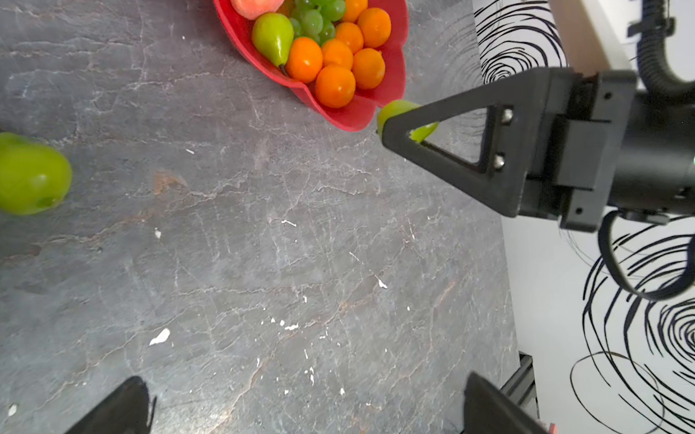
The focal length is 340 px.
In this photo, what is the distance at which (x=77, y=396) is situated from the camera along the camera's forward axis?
5.93 inches

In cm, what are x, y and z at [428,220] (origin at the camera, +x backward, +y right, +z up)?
(-45.2, 10.1, -0.3)

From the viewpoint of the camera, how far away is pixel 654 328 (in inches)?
23.92

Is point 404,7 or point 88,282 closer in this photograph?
point 88,282

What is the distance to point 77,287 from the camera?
0.153 metres

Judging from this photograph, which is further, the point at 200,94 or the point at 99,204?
the point at 200,94

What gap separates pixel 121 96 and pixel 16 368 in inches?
5.21

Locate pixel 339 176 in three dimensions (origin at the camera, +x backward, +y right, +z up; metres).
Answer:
(-0.320, -0.009, 0.036)

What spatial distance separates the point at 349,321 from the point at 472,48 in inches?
22.82

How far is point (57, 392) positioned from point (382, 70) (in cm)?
30.4

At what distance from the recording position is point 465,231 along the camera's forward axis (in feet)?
1.770

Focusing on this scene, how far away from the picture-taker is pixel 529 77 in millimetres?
161

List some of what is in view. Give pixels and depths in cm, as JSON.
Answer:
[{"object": "pear", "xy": [398, 110], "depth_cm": 20.9}]

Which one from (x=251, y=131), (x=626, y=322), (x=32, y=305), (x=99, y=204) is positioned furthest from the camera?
(x=626, y=322)

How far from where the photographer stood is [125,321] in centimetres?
16.9

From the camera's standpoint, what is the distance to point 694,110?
0.168 m

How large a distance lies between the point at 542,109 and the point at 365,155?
0.207 meters

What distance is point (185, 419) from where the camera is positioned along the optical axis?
0.625ft
